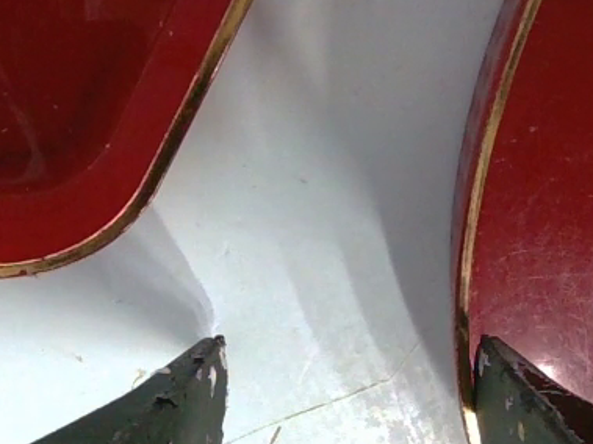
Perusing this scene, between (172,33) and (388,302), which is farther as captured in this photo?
(388,302)

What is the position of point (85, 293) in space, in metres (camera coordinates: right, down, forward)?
(-0.043, 0.015, 0.143)

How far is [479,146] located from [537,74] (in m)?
0.02

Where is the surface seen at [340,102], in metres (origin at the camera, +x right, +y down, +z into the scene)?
(0.009, -0.024, 0.136)

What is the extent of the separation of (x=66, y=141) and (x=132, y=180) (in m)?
0.02

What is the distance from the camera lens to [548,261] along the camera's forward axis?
0.16 m

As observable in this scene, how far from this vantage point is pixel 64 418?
153 millimetres

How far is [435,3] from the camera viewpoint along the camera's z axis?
13.2cm

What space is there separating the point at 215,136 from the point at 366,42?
0.04m

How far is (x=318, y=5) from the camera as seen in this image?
0.13m

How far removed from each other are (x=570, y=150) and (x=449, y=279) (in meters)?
0.04

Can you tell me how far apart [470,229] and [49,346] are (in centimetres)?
9.4

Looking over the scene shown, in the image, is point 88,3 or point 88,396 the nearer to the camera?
point 88,3

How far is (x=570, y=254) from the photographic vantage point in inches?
6.17

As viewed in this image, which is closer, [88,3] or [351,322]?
[88,3]

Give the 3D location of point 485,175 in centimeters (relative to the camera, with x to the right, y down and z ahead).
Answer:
(4.1, -1.0, 14.4)

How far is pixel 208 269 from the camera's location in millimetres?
145

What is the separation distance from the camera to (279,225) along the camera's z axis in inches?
5.67

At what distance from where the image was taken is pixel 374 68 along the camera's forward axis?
0.442 feet

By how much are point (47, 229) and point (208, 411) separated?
4.4 cm

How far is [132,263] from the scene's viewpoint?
14.2cm
